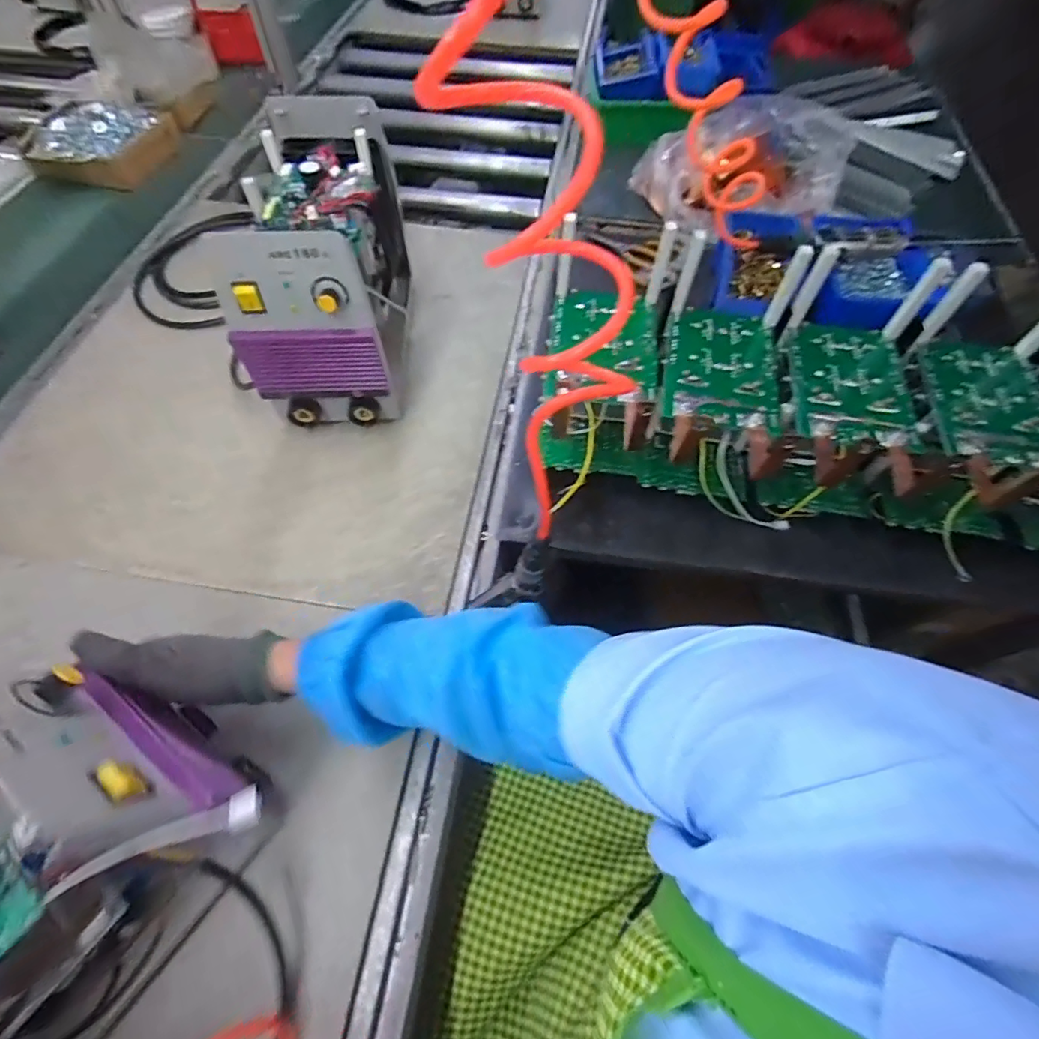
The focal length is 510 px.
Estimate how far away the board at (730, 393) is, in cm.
52.7
